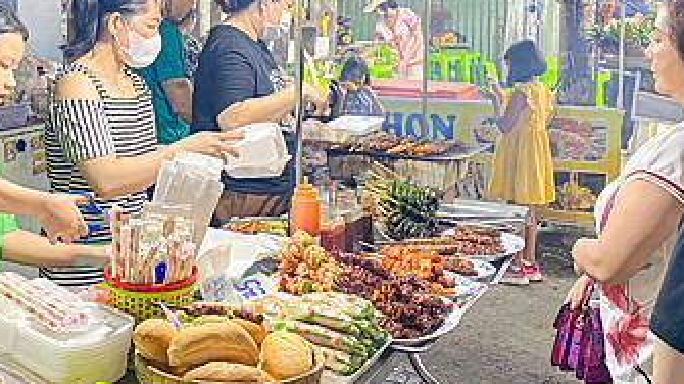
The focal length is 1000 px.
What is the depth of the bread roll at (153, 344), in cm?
216.2
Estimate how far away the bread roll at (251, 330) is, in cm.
223.0
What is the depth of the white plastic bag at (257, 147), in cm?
363.9
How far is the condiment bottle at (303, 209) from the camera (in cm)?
340.4
